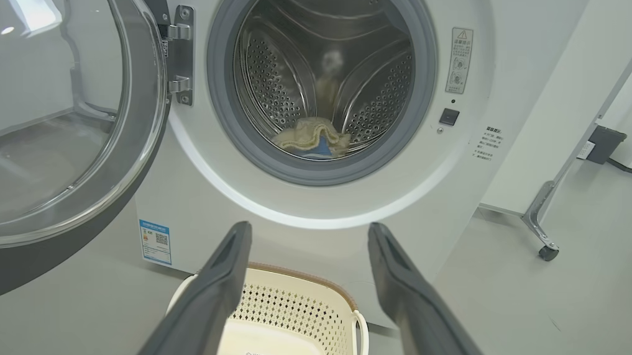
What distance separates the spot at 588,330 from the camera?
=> 79 cm
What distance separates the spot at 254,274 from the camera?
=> 55 cm
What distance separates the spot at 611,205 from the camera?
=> 176 cm
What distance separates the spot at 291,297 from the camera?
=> 57 cm
